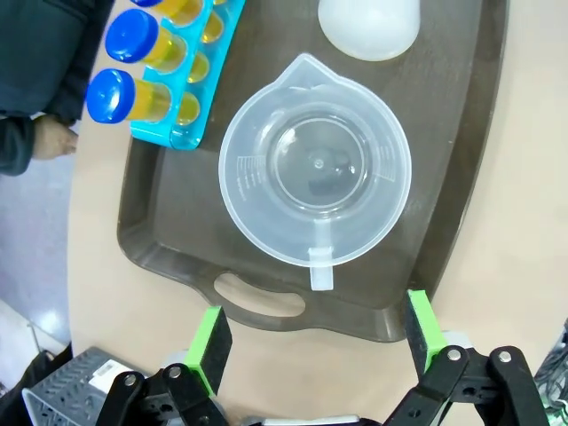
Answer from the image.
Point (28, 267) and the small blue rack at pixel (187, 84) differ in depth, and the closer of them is the small blue rack at pixel (187, 84).
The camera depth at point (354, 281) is 0.282 m.
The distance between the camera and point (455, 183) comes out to 0.242 m.
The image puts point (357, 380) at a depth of 0.308 m.
